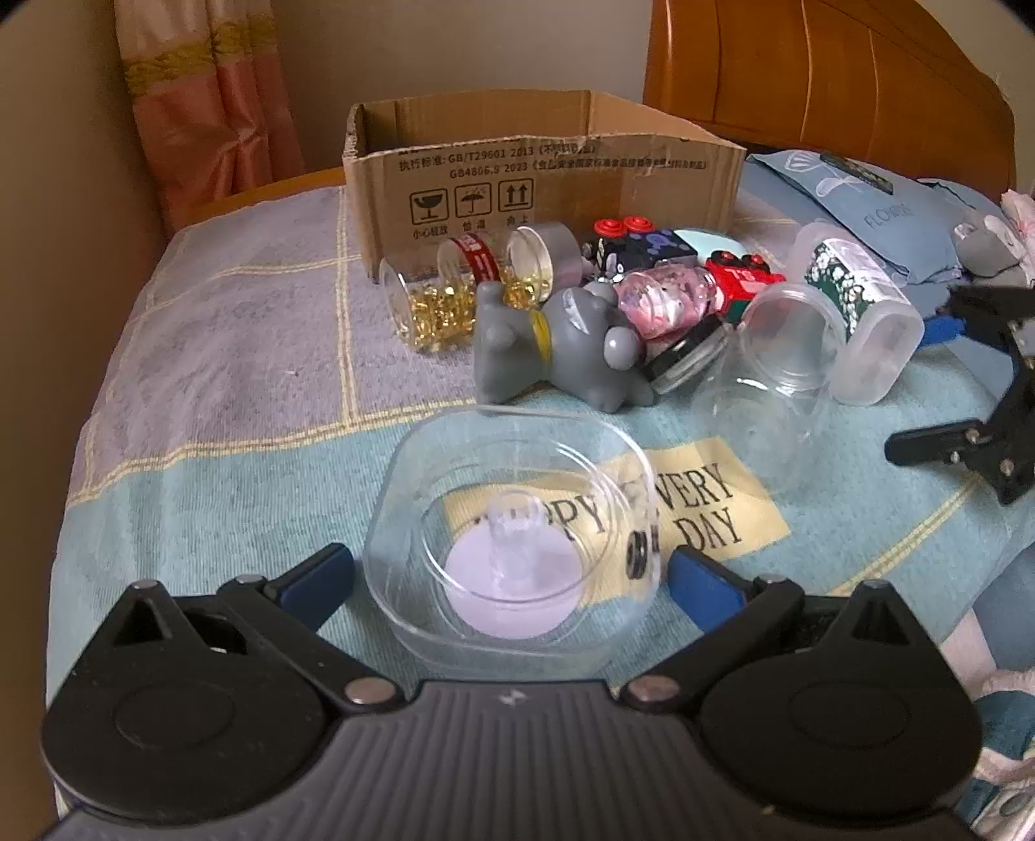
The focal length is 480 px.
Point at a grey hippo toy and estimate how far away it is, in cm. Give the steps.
Position in the image: (580, 343)
Opposite edges: (473, 347), (642, 347)
Span in the image = 642 − 473 = 169 px
True span ≈ 6.3 cm
Depth = focal length × true span ÷ span in the image = 480 × 6.3 ÷ 169 = 17.9 cm
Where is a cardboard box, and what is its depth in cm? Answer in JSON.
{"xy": [433, 167], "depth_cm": 21.5}
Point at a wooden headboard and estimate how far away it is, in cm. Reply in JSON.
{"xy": [742, 59], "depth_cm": 63.9}
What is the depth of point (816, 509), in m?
0.16
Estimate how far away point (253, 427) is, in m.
0.18
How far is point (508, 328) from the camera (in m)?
0.17
